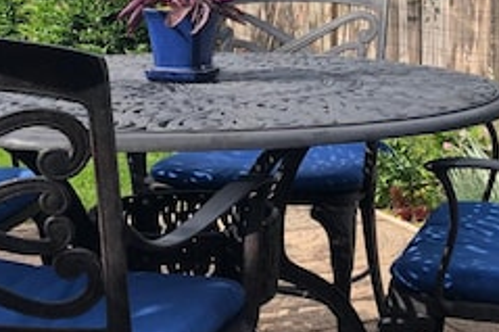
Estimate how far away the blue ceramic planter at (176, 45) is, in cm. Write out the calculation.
Endpoints: (143, 20), (219, 20)
Real size ≈ 15.9 cm
Size in pixels = 219 - 143 = 76 px
Focal length ≈ 1050 px
Depth = focal length × real size / size in pixels = 1050 × 15.9 / 76 = 219.7 cm
